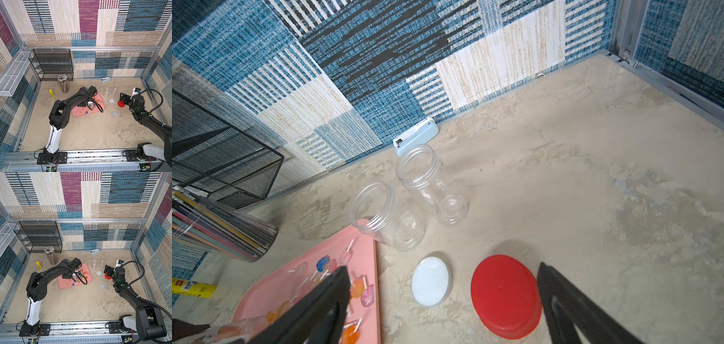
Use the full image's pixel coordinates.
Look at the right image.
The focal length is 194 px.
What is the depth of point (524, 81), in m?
0.448
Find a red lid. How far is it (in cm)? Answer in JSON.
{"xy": [504, 294], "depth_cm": 19.5}
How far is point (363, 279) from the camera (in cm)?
29.9
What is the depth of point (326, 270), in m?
0.338
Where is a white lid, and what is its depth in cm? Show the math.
Pixel: (430, 281)
Opposite edges: (411, 278), (451, 284)
Size in the image = sqrt((451 - 411)^2 + (284 - 278)^2) = 40 px
Physical size: about 5.5 cm
Distance = focal length * physical size / size in the image = 194 * 5.5 / 40 = 26.7 cm
